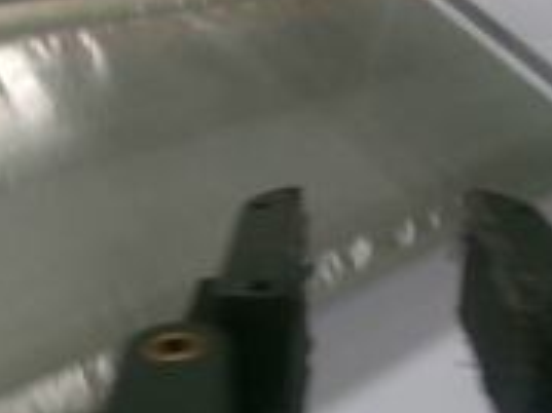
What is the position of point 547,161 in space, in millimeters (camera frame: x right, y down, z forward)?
(183, -30, 439)

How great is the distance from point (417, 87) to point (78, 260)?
0.265 metres

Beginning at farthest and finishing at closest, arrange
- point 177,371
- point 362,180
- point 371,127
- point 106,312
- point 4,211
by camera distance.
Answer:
1. point 371,127
2. point 362,180
3. point 4,211
4. point 106,312
5. point 177,371

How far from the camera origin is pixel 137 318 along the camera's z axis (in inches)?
11.89

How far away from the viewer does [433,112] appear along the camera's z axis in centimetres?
45.3

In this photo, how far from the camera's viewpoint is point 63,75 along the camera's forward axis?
40.8cm

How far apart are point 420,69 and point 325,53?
7.1cm

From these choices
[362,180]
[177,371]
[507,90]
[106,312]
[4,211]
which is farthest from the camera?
[507,90]

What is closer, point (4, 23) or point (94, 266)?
point (94, 266)

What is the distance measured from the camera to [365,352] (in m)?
0.310

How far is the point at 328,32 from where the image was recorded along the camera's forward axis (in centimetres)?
49.6

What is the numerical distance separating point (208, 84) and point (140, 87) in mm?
41

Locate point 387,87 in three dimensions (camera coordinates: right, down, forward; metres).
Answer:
(0.077, -0.081, 0.461)

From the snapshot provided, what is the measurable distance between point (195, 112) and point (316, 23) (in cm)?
14.5

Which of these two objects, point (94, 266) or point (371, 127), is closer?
point (94, 266)

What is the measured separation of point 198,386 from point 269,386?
0.016 m

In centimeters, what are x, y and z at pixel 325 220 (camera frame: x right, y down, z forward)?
(2.8, 0.8, 36.4)

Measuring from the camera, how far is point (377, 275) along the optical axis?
0.339 metres

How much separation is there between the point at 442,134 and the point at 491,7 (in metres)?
0.204

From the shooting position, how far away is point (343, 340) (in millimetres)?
314

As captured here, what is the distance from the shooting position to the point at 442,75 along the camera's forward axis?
487 mm

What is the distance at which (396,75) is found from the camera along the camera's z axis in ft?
1.559

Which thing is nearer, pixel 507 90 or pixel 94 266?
pixel 94 266
